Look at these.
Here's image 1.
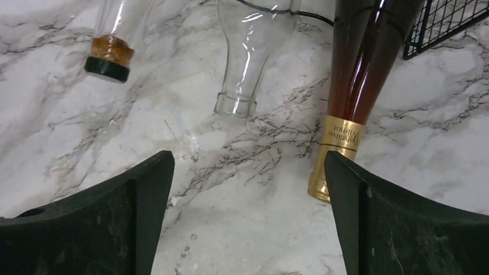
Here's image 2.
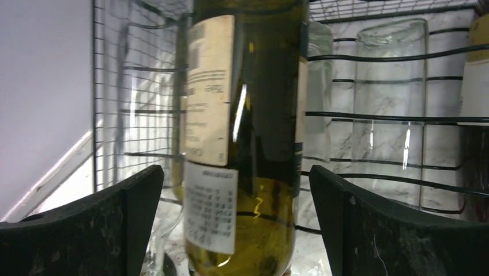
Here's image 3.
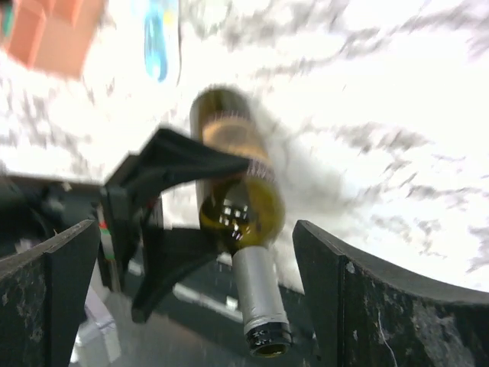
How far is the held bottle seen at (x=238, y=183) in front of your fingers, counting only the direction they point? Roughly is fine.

9 cm

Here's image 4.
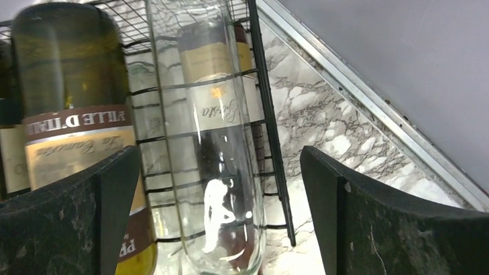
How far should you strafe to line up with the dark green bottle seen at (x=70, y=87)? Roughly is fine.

left: 10 cm

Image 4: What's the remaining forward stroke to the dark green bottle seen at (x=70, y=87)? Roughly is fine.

5 cm

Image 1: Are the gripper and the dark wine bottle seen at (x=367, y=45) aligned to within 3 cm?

no

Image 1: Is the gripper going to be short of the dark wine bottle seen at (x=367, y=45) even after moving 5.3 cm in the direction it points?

yes

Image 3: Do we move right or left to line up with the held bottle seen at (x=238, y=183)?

right

